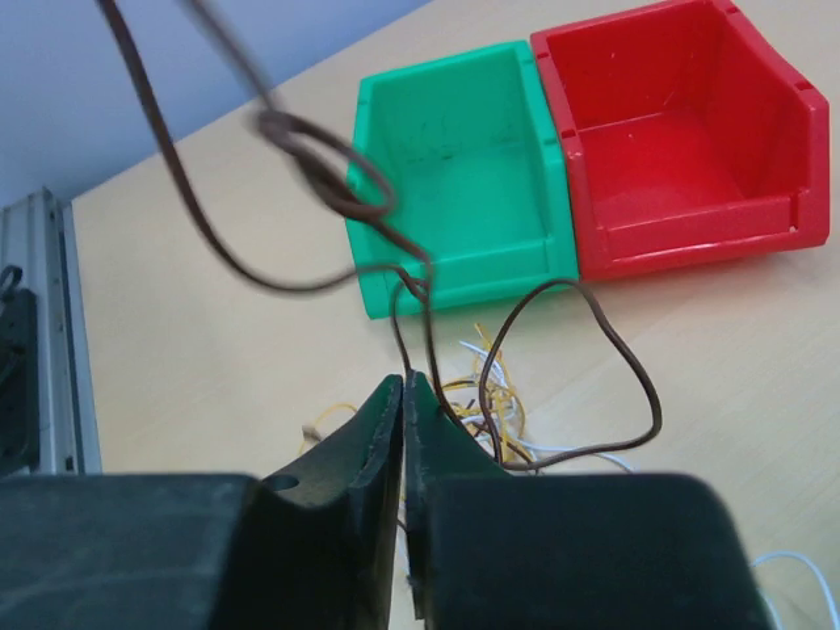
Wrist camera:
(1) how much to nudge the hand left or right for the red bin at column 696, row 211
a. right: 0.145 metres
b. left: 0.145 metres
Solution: a
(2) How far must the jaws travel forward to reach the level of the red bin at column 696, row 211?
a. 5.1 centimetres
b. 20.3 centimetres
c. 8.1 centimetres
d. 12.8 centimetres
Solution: d
